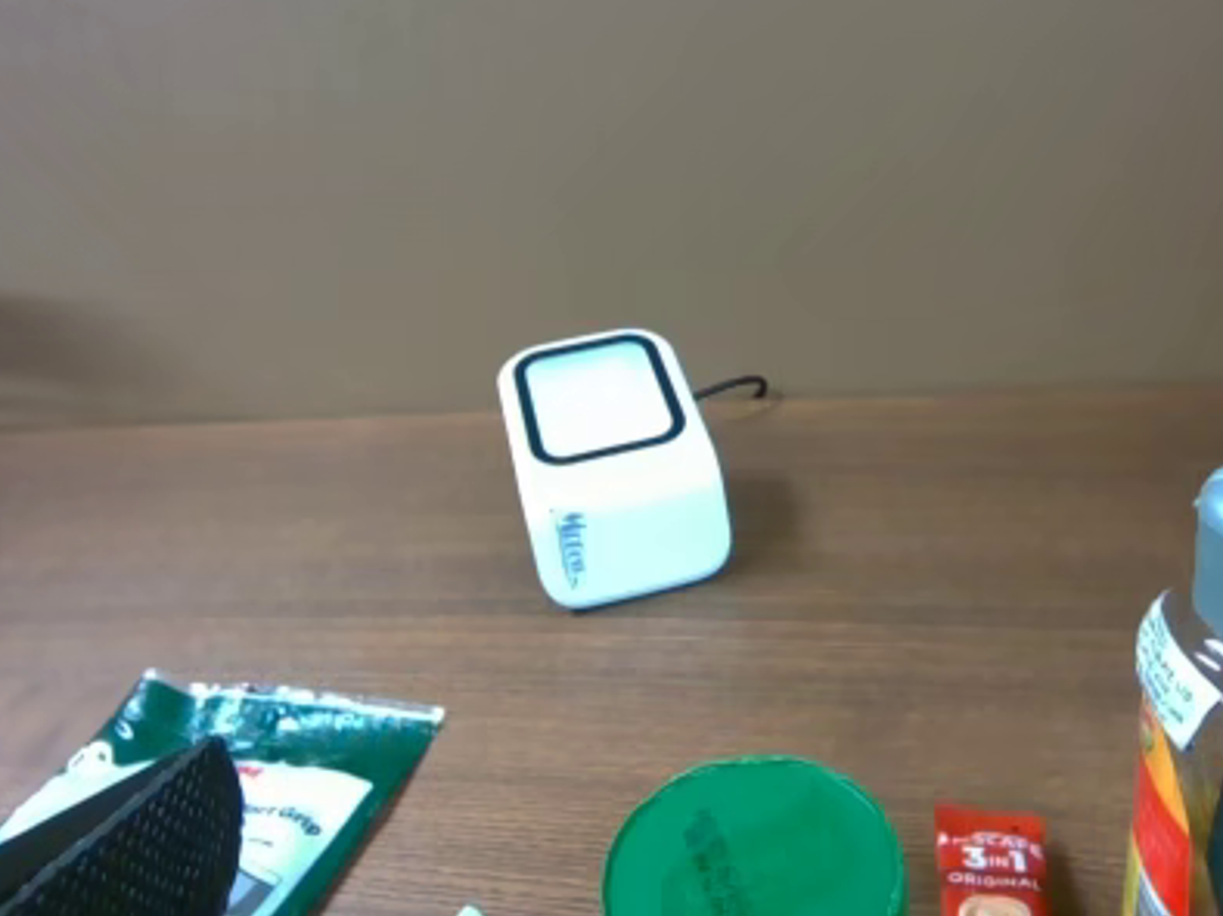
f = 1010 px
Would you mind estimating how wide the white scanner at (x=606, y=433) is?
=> Something like 0.085 m.
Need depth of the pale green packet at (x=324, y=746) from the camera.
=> Maybe 0.384 m.
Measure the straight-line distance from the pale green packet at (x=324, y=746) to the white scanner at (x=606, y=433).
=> That's roughly 0.172 m.
